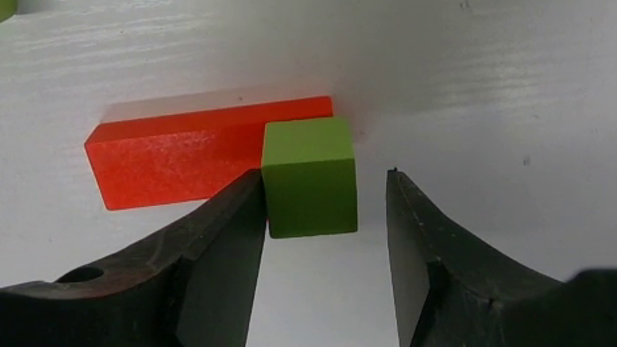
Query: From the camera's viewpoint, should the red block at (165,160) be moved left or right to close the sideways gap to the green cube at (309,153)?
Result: right
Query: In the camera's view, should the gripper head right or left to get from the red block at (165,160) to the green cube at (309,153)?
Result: right
